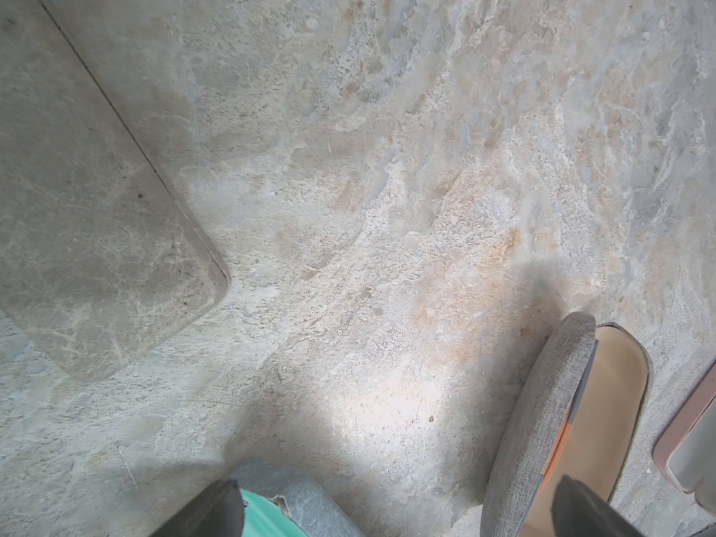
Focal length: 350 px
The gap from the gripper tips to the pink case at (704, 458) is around 0.397 metres.
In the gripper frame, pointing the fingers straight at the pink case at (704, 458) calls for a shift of 0.293 metres to the right and 0.203 metres down.
